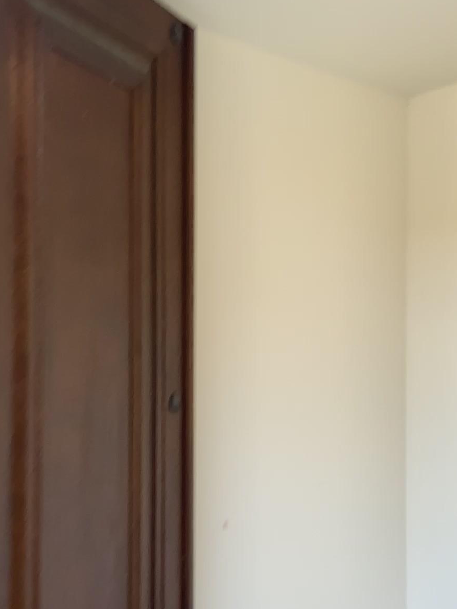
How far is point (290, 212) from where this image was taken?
3583mm

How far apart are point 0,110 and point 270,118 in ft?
5.33

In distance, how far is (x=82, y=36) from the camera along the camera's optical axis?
2.43 metres

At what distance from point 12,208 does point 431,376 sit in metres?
2.38

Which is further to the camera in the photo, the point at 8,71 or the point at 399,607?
the point at 399,607

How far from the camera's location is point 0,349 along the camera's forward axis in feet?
6.87

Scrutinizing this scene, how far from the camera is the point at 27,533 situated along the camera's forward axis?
7.04 feet

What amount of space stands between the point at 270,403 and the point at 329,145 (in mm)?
1198

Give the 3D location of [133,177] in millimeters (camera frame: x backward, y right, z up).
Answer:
(-2677, -298, 403)

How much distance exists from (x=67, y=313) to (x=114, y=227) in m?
0.36

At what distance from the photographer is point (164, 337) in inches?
110

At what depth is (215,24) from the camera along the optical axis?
10.8 ft

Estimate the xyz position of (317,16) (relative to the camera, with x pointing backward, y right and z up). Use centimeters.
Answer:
(-317, 34, 109)

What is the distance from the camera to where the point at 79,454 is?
7.78 feet

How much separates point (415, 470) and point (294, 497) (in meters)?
0.75

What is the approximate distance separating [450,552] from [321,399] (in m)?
0.96

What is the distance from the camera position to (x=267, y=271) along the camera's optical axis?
3484 mm

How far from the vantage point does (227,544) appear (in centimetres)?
330

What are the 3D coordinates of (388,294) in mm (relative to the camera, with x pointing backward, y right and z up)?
(-3989, 771, 49)
